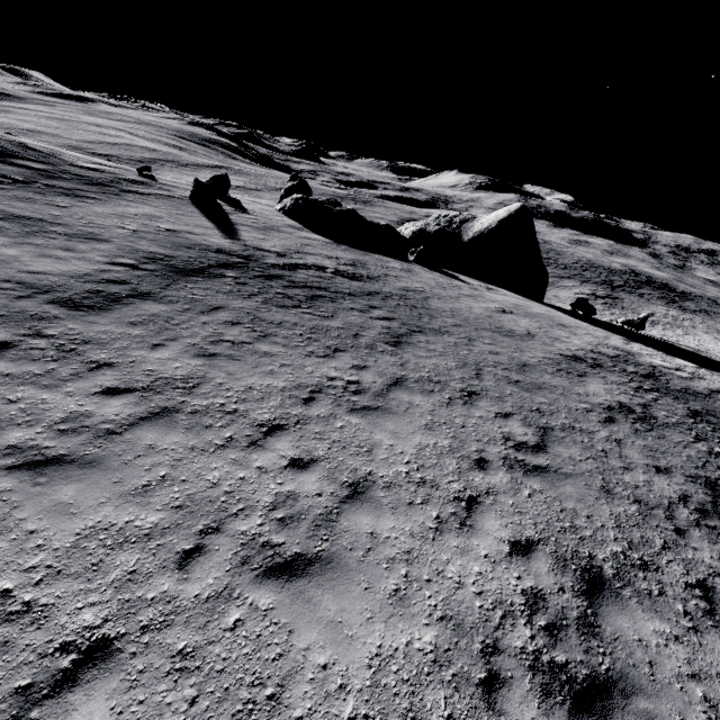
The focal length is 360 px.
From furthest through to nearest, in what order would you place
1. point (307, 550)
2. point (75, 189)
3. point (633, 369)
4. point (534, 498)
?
point (75, 189)
point (633, 369)
point (534, 498)
point (307, 550)

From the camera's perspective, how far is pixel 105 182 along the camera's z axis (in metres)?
20.8

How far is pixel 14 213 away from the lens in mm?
14203

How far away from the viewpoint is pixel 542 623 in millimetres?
5129

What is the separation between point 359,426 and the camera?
8039 mm

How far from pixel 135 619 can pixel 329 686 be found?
234 centimetres

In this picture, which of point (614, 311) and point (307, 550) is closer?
point (307, 550)

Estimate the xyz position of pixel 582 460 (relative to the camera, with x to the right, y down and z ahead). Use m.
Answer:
(5.43, 2.46, 8.80)

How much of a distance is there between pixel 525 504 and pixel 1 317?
12513mm

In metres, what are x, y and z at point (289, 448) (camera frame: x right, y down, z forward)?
(-1.37, 1.72, 7.01)

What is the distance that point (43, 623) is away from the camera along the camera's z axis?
393 cm

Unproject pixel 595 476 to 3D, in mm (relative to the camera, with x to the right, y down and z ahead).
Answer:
(5488, 2711, 8383)

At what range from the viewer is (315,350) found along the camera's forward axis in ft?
34.7

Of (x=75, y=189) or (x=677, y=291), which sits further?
(x=677, y=291)

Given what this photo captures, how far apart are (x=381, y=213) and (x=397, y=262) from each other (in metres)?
51.9

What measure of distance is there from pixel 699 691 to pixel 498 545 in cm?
284

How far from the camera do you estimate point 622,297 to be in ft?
187

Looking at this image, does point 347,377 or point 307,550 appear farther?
point 347,377

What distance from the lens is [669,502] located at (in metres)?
8.16

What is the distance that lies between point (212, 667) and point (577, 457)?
28.2 feet

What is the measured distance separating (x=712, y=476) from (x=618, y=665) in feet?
24.4

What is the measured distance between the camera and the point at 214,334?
1009cm

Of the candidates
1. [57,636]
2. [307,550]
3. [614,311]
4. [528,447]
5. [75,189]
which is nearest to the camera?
[57,636]
